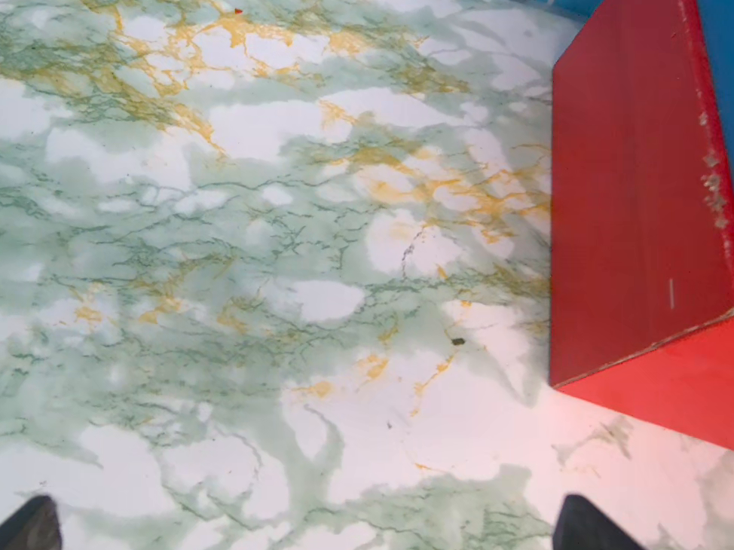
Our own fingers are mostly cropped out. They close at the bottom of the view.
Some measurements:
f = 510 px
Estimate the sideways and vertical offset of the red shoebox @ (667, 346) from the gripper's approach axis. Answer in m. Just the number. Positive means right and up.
[0.152, -0.044]
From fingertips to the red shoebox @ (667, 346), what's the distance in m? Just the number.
0.189
